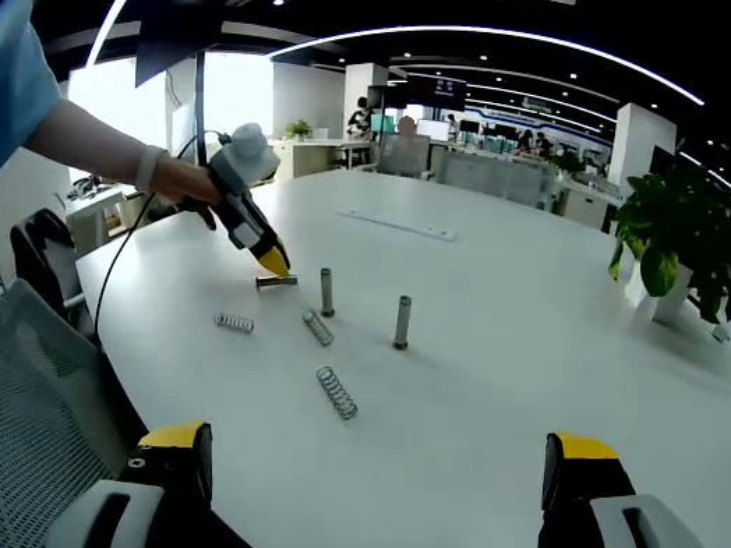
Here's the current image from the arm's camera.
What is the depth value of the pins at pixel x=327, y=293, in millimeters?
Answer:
332 mm
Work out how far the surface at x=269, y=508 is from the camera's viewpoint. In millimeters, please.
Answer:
147 mm
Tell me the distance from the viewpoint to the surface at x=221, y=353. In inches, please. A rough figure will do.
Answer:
11 in
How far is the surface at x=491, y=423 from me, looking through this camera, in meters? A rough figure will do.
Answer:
0.22 m
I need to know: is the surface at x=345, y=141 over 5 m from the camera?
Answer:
no
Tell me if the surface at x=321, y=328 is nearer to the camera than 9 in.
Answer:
no
